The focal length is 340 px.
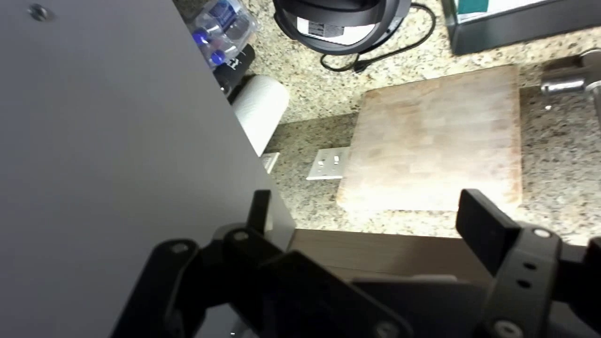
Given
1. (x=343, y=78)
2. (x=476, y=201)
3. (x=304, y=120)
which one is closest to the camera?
(x=476, y=201)

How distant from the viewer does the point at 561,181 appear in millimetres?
655

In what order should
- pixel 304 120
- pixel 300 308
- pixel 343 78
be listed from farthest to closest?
pixel 304 120 → pixel 343 78 → pixel 300 308

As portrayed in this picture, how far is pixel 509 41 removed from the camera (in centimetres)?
79.3

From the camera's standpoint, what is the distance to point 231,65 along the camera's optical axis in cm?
95.1

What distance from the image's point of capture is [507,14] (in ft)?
2.809

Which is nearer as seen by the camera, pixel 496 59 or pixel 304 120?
pixel 496 59

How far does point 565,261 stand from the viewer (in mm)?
107

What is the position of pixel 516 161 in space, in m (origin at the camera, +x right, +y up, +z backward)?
(0.417, 0.015, -0.674)

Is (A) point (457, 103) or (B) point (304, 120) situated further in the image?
(B) point (304, 120)

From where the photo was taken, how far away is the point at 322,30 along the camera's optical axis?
602mm

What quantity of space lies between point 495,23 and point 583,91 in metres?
0.259

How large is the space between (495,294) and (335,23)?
54.5cm

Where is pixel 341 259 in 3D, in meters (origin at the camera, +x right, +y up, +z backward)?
(0.045, -0.105, -0.403)

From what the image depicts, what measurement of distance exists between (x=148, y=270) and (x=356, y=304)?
59 mm

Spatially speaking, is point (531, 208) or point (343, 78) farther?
point (343, 78)

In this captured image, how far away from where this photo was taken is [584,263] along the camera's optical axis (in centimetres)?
11.1

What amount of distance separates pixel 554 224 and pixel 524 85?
38.1cm

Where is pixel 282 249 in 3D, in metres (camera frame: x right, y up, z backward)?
(-0.025, -0.101, -0.439)

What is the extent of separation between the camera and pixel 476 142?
0.738 meters

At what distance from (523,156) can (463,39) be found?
1.104 ft

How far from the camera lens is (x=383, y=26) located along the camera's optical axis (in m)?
0.599

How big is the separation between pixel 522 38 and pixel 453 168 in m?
0.351
